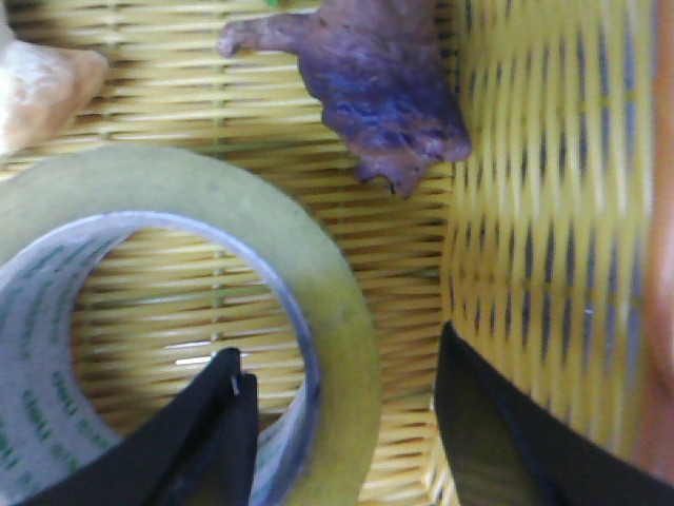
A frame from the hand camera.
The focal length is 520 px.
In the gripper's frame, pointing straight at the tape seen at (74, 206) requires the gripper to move up.
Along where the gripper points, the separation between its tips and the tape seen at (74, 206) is 1.0cm.
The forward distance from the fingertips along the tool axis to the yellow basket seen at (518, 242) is 3.3cm.
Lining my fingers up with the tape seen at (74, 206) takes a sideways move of 5.9cm left.
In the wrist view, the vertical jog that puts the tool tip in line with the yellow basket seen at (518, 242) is 2.1cm up.
